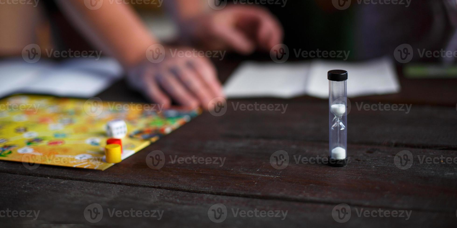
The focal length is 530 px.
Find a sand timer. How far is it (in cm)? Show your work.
Position in the image: (337, 118)
Opposite edges: (337, 69), (338, 166)
Size in pixels = √((338 − 337)² + (166 − 69)²) = 97 px
True size ≈ 8.9 cm
Distance from the camera = focal length × true size ÷ size in pixels = 530 × 8.9 ÷ 97 = 48.6 cm
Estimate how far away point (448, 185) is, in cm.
45.0
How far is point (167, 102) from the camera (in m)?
0.658
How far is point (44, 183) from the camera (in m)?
0.477
